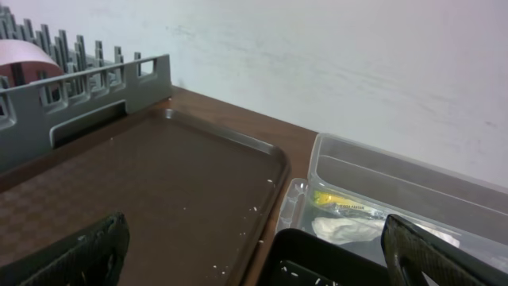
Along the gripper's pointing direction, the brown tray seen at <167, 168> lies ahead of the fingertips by 25.9 cm.
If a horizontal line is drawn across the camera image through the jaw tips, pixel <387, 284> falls below it.
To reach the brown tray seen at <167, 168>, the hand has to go left.
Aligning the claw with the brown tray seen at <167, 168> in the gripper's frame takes 12.7 cm to the left and 12.3 cm down.
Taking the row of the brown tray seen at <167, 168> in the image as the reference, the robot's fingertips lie below it.
